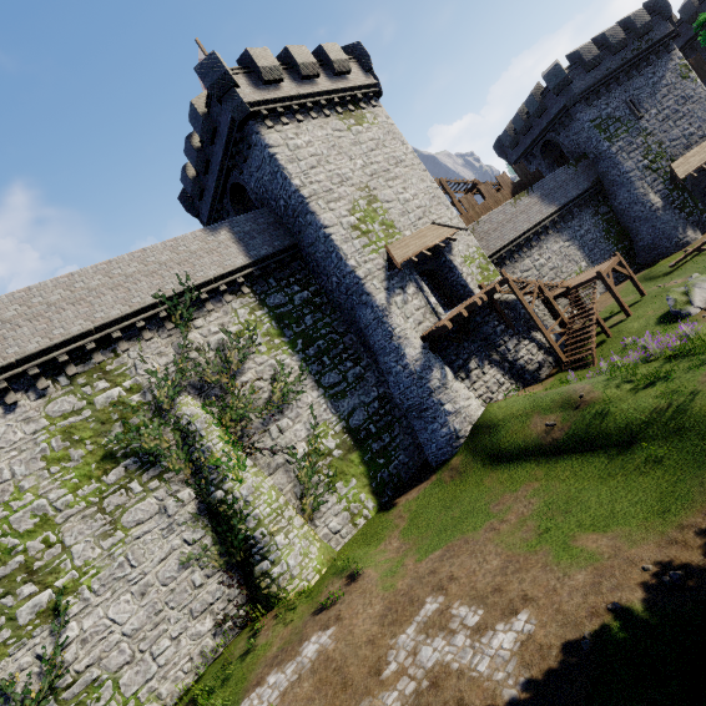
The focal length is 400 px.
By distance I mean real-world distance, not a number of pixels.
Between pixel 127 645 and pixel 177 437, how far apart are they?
23.3 ft

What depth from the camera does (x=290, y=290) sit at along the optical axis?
2134cm

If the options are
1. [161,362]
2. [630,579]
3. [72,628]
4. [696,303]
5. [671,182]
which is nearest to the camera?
[630,579]

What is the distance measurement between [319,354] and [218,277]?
20.6ft

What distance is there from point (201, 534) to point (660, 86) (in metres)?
43.6

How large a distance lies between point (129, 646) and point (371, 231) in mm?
20032

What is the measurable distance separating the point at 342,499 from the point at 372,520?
1781 mm

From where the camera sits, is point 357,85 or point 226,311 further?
point 357,85

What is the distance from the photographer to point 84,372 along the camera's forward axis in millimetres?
16093

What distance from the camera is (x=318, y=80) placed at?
22255mm

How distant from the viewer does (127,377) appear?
16.7 m

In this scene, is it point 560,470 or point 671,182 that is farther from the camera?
point 671,182

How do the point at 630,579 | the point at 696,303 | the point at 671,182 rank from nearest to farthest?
the point at 630,579, the point at 696,303, the point at 671,182

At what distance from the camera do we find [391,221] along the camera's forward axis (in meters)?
22.1

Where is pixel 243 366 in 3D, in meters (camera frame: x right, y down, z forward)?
(-5.17, 0.58, 19.00)

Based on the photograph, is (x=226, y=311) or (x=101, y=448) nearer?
(x=101, y=448)

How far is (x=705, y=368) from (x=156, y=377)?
65.0ft

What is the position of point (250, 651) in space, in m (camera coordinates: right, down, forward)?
(-3.54, 10.24, 14.14)

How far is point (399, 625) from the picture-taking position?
38.4 feet

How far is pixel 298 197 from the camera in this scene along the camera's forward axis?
20.0 meters

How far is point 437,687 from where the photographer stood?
30.1 ft

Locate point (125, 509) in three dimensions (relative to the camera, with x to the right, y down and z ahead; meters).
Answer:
(-8.56, 5.85, 15.38)

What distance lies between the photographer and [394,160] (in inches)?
938
